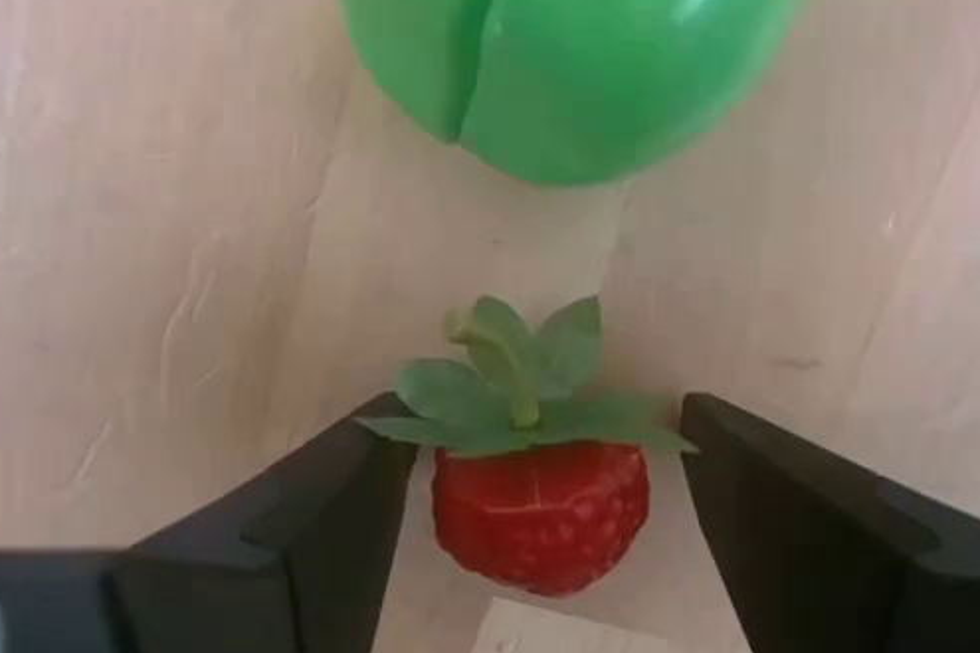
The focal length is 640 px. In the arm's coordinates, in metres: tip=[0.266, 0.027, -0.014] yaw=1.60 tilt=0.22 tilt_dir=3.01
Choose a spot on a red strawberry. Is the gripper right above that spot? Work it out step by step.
Red strawberry: at (539, 509)
Where the gripper would land: (536, 435)
Gap right in the image ≈ -0.002 m
Gap up in the image ≈ -0.004 m
Image right, in the arm's axes = (cos(yaw), sin(yaw)) = (cos(1.60), sin(1.60)) = (-0.029, 1.000)
Image up, in the arm's axes = (-sin(yaw), cos(yaw)) = (-1.000, -0.029)
Move = gap right × image right + gap up × image up = -0.002 × (-0.029, 1.000) + (-0.004) × (-1.000, -0.029) = (0.004, -0.002) m
New position = tip + move = (0.266, 0.027) + (0.004, -0.002) = (0.270, 0.025) m
Distance to move = √(0.004² + (-0.002)²) = 0.004 m
Lined up (within 0.02 m)? 0.004 < 0.02, so yes
